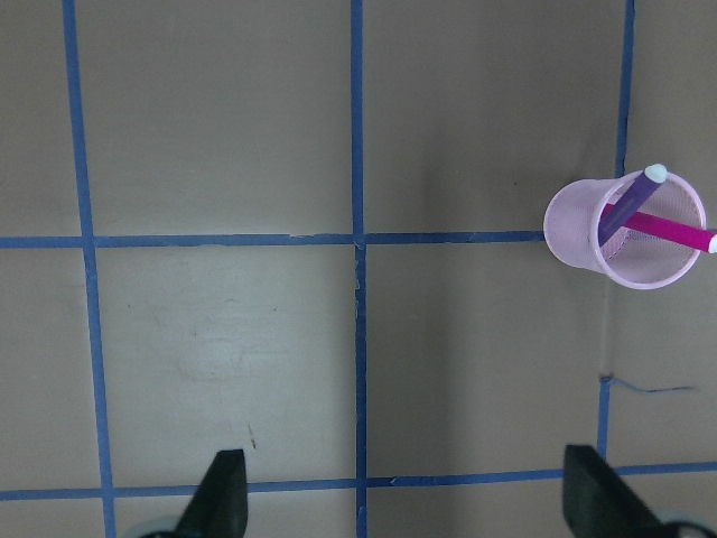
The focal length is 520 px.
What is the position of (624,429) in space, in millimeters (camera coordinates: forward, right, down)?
(519, 263, 159)

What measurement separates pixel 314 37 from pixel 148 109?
0.509ft

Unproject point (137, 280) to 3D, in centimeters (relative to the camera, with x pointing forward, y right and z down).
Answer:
(46.6, -20.1, 0.9)

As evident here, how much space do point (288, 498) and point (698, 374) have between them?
42.3cm

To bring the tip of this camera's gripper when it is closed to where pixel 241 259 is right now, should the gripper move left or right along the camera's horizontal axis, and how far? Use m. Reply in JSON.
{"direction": "left", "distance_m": 0.121}

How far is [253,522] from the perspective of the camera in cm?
50.6

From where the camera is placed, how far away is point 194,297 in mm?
471

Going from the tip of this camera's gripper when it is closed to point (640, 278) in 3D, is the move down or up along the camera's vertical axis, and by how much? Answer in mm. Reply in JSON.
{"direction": "up", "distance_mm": 52}

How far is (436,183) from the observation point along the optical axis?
1.548 feet

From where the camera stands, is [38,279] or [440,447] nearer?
[38,279]

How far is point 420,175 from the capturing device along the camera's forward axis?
0.470m

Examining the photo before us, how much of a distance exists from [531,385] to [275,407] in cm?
24.8

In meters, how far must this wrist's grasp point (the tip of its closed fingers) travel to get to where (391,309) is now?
0.326

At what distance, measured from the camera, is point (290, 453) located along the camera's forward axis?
498mm

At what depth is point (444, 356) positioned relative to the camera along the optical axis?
1.625ft

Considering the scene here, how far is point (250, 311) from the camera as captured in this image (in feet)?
1.563

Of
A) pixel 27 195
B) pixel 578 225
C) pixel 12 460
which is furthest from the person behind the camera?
pixel 12 460

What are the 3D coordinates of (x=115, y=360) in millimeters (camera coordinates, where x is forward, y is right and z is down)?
(474, -224, 82)

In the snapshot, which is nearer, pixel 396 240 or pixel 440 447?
pixel 396 240

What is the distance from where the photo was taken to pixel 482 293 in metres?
0.489

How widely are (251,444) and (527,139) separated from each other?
0.383 m

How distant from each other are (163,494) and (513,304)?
14.98 inches

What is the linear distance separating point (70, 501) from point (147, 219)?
0.281 m

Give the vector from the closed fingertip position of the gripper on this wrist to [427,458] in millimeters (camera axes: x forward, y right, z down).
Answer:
(348, 52, 126)

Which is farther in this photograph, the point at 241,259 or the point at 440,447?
the point at 440,447

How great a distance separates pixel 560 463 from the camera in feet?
1.702

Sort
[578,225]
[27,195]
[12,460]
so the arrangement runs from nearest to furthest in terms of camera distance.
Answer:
1. [578,225]
2. [27,195]
3. [12,460]
